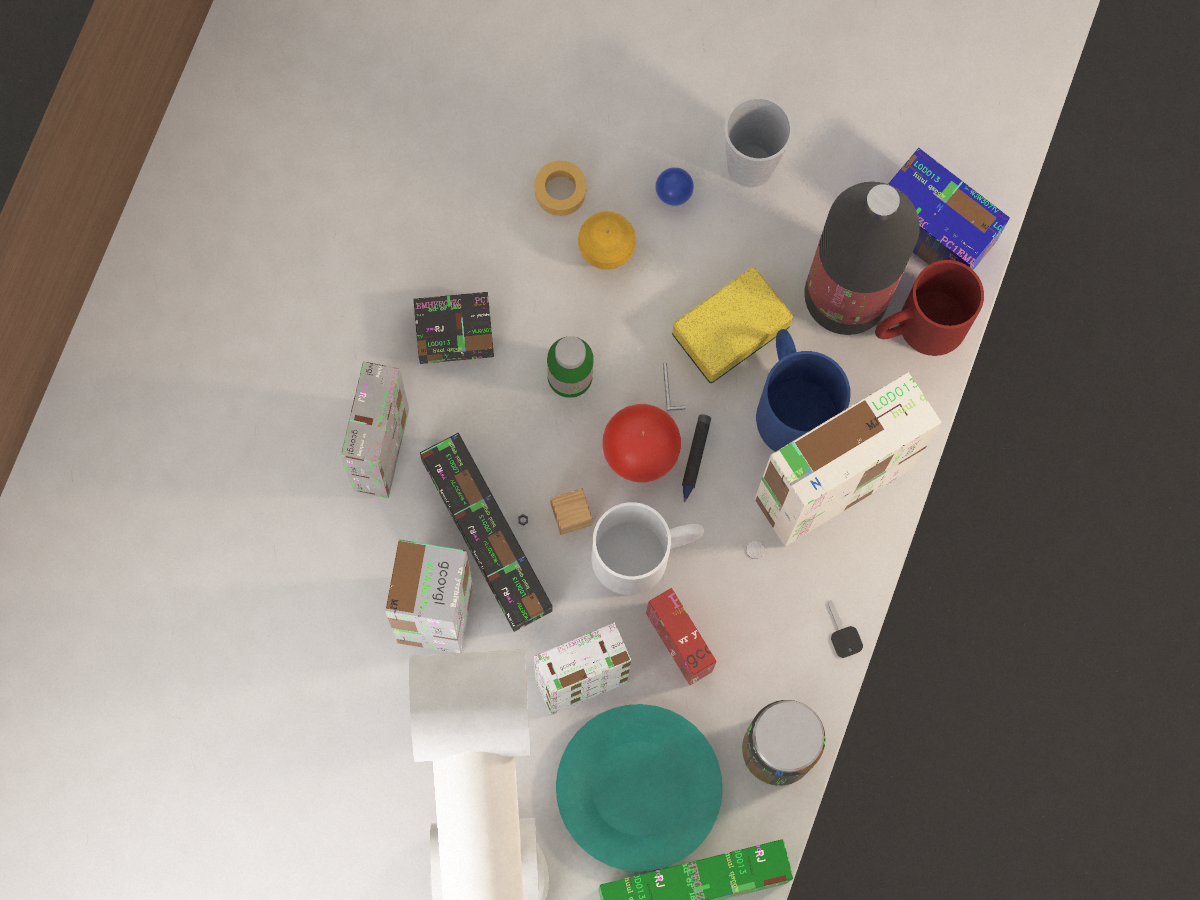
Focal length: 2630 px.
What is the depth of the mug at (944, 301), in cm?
279.3
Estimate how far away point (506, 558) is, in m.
2.607
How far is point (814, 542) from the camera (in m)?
2.656
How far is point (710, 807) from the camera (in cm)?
258.1
